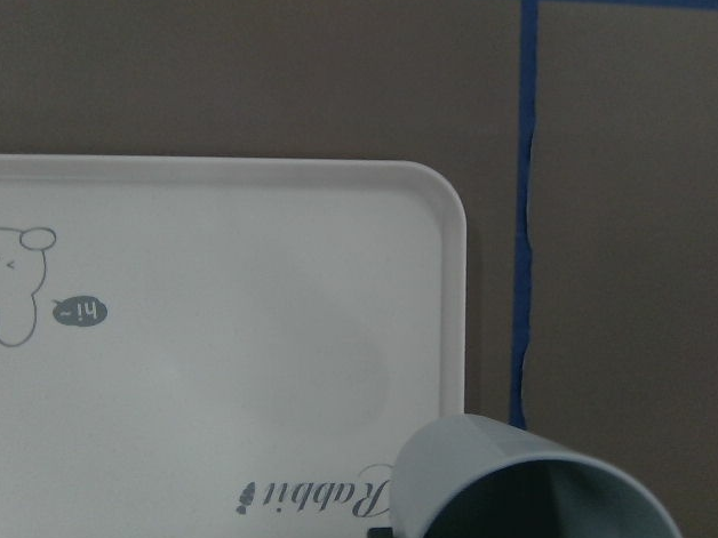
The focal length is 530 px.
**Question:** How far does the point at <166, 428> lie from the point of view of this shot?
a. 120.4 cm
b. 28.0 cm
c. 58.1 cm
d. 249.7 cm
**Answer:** b

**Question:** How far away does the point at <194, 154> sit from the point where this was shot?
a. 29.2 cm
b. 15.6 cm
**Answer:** a

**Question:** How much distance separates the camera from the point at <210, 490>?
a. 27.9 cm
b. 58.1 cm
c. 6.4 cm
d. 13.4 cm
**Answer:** a

